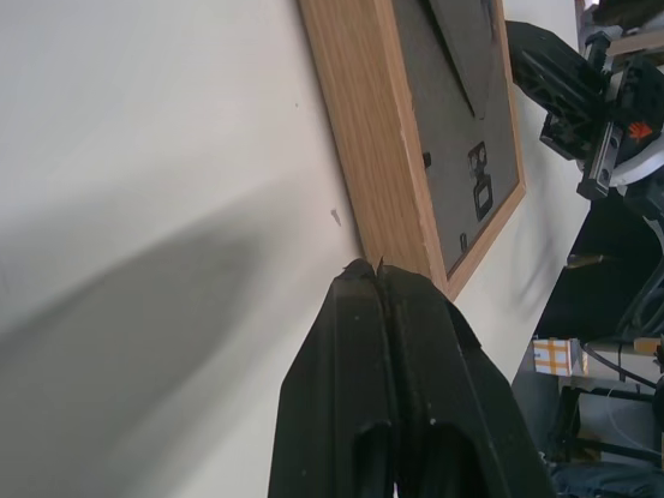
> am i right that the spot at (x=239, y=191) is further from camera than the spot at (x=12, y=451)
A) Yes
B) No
A
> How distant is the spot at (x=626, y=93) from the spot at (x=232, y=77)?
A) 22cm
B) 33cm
A
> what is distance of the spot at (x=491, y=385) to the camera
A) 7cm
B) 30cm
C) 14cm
A
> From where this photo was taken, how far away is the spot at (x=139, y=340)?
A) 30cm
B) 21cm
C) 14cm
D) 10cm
D
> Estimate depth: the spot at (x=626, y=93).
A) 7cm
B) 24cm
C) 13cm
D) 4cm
B
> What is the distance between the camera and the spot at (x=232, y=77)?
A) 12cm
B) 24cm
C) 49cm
A
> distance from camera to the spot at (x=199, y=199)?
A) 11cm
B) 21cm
A
